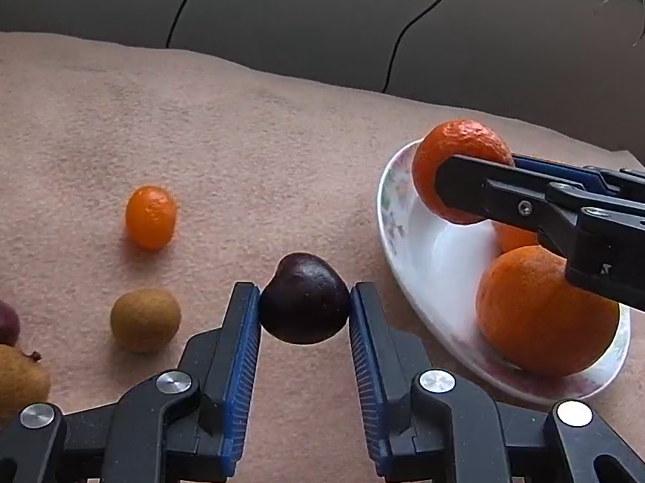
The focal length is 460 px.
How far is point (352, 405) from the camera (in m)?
0.171
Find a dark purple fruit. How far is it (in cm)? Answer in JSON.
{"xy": [305, 299], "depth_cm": 11.3}
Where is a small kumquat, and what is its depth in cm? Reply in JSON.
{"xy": [149, 217], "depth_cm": 18.6}
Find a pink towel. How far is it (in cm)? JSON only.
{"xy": [55, 132], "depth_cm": 22.3}
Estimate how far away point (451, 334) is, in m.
0.181
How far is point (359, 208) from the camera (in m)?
0.256
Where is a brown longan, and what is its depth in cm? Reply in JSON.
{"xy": [146, 318], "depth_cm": 15.2}
